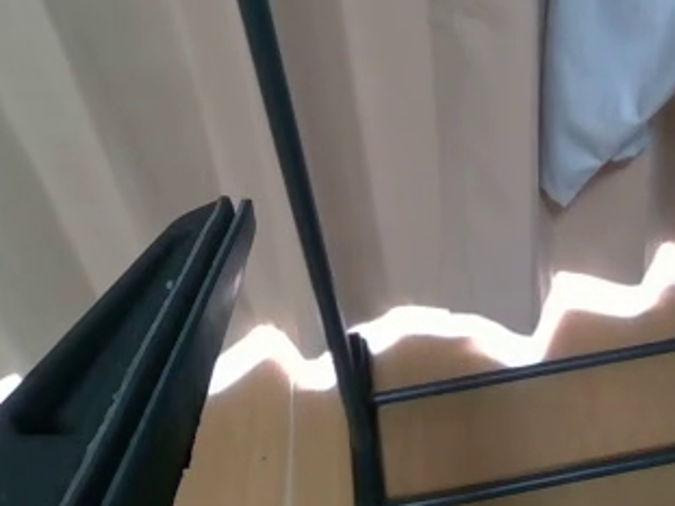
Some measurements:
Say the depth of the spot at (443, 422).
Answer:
93.4 centimetres
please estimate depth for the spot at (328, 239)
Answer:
93.0 centimetres
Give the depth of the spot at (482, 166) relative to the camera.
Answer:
80.7 centimetres
